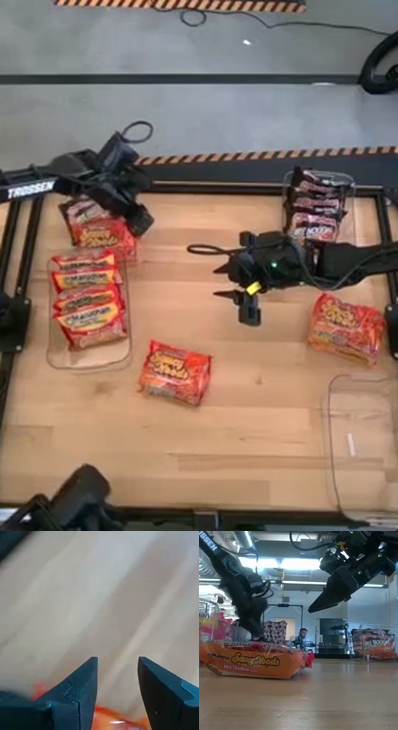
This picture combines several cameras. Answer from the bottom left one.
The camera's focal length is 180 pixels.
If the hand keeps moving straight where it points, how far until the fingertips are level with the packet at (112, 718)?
About 4.0 centimeters.
